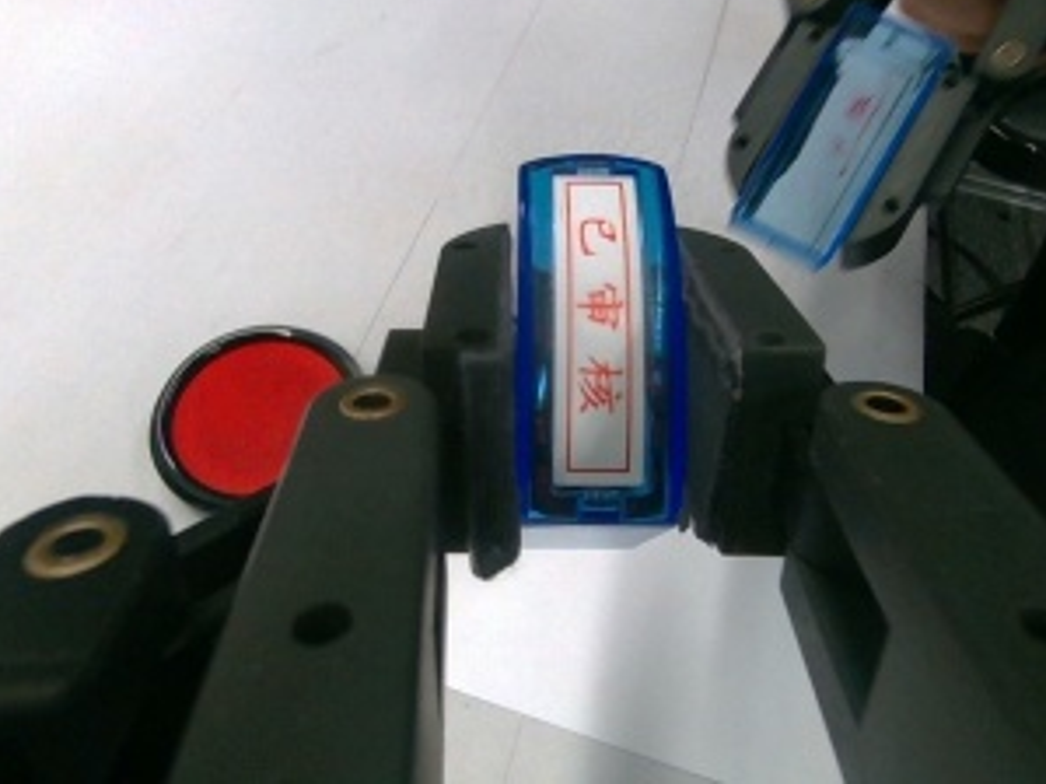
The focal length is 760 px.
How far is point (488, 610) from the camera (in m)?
0.225
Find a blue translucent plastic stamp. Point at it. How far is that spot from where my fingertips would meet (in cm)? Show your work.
Where the fingertips would meet: pixel (568, 331), depth: about 10.8 cm
Blue translucent plastic stamp: pixel (599, 334), depth: about 10.1 cm
Ahead = object depth - fingertip depth = 10.1 - 10.8 = -0.7 cm
Right of the fingertips: about 0.4 cm
Down from the fingertips: about 0.1 cm
Total distance = sqrt(ahead^2 + right^2 + down^2) = sqrt((-0.7)^2 + 0.4^2 + 0.1^2) = 0.8 cm
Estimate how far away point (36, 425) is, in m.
0.249
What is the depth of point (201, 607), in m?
0.070
